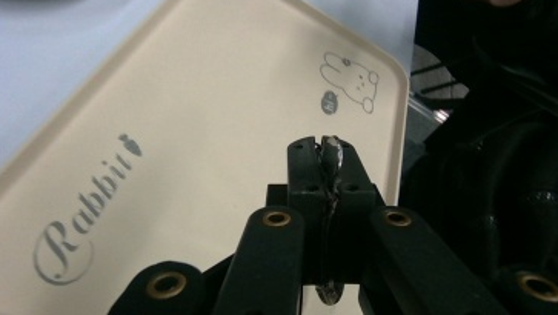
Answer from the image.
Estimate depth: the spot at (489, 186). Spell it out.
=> thirty centimetres
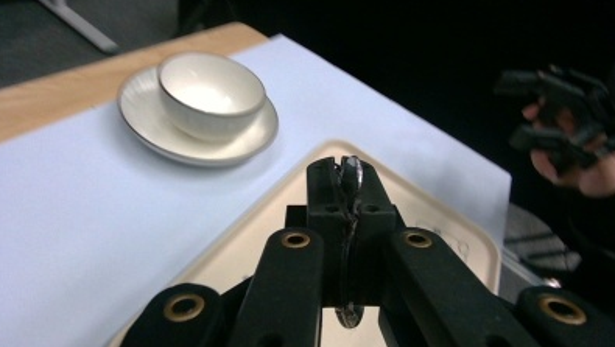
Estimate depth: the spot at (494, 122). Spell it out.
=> one hundred five centimetres
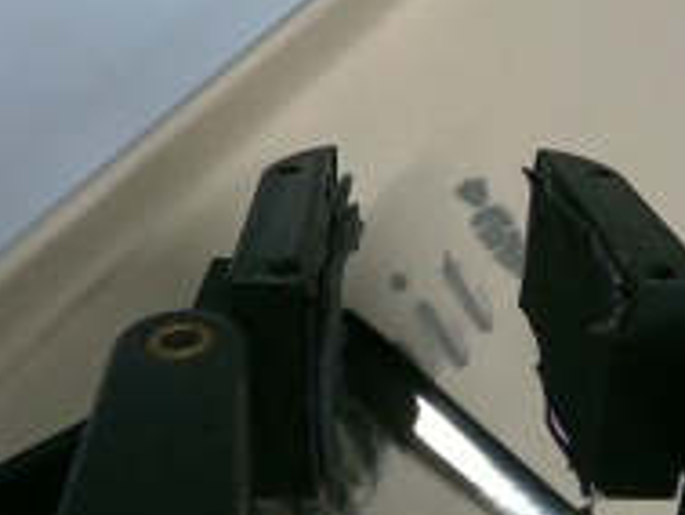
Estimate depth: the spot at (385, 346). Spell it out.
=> twelve centimetres
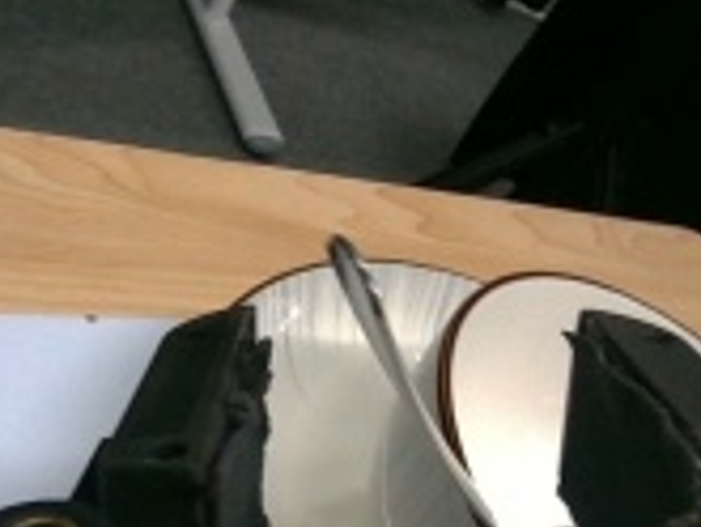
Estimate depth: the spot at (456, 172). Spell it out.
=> one hundred forty-six centimetres
